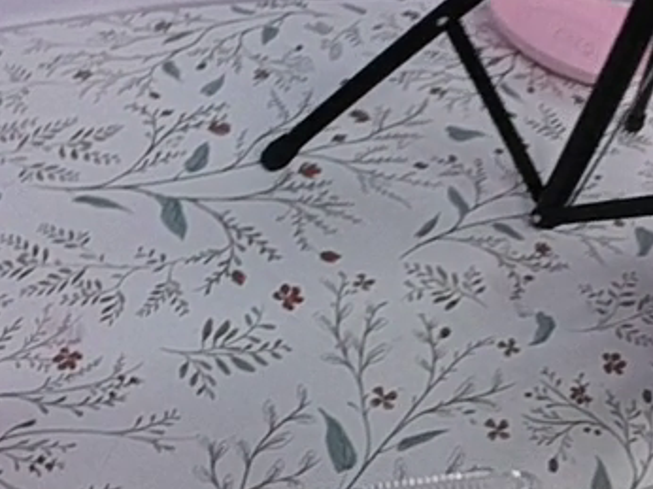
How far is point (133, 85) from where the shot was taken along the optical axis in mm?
469

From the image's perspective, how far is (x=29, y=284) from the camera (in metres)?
0.34

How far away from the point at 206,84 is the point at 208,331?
0.22 meters

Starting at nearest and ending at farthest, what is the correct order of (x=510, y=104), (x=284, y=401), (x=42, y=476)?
(x=42, y=476), (x=284, y=401), (x=510, y=104)

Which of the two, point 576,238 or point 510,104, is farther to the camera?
point 510,104

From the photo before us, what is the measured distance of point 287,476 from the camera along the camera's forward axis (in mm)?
295

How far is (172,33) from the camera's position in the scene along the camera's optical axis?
523mm

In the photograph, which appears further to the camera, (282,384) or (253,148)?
(253,148)

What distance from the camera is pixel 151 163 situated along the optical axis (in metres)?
0.42

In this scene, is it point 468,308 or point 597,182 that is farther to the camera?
point 597,182

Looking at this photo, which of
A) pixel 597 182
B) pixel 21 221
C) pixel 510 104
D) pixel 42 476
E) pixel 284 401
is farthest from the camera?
pixel 510 104

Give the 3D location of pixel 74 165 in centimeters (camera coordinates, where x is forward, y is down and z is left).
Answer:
(40.8, -5.1, 17.0)

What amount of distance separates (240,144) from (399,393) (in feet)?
0.68

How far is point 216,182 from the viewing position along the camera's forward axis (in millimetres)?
414

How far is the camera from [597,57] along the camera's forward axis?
0.59 m

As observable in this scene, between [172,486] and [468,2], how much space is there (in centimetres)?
28.0

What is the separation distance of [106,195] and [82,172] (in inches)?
1.11

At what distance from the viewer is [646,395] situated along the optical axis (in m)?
0.34

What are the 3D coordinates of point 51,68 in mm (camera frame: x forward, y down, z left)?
(472, -135, 222)

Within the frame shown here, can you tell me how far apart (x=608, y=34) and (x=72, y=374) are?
61.0 centimetres

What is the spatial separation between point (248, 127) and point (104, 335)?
191 mm

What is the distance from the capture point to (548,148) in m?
0.49

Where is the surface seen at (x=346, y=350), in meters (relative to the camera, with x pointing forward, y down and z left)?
(0.346, 0.057, -0.010)
